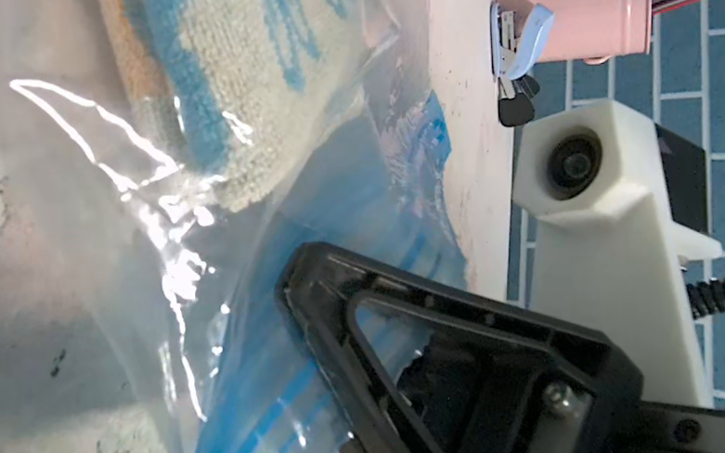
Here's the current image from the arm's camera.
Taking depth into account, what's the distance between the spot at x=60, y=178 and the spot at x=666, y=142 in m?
Roughly 0.151 m.
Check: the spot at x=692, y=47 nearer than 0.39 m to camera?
Nope.
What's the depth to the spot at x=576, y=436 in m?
Roughly 0.156 m.
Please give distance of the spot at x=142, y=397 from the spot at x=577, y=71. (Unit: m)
Roughly 0.718 m.
